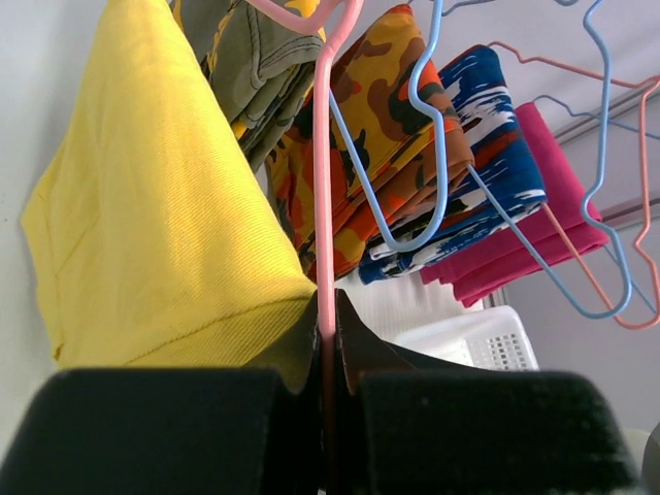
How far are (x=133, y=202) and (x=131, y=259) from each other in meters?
0.03

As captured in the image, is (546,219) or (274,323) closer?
(274,323)

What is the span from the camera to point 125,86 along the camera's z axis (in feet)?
0.67

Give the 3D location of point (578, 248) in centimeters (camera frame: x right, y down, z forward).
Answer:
(31.0, -0.3, 50.7)

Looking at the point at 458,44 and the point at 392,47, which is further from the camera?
the point at 458,44

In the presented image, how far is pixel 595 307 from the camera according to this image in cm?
78.3

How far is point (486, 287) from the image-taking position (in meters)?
0.60

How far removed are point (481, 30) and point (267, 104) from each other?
56.2 centimetres

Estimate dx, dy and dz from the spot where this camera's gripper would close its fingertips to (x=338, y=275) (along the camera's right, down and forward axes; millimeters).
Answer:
(8, 11, 314)

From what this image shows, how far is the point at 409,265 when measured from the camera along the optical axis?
0.55m

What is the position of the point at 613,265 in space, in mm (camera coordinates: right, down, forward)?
(543, 29, 775)

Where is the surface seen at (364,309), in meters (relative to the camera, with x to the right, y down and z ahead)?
(0.048, 0.092, 0.627)

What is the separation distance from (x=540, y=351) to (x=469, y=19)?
2.171ft

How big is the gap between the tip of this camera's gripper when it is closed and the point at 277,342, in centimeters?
5.5

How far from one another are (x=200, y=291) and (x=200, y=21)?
34.4 cm

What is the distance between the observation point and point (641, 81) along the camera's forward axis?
0.79 m

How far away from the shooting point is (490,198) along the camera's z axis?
44.2 centimetres

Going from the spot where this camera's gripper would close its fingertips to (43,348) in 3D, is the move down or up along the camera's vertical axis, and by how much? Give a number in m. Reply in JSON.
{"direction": "down", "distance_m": 0.071}

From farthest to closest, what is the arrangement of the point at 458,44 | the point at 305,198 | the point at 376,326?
the point at 458,44, the point at 376,326, the point at 305,198

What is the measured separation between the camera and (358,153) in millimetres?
437

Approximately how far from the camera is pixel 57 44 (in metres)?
0.46

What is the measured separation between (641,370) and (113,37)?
0.89 m

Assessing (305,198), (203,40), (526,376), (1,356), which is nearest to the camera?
(526,376)

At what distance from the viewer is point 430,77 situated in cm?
38.8

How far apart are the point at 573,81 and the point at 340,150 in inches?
24.12

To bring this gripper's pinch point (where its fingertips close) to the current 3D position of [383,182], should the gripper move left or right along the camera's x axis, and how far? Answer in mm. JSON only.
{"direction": "right", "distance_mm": 51}
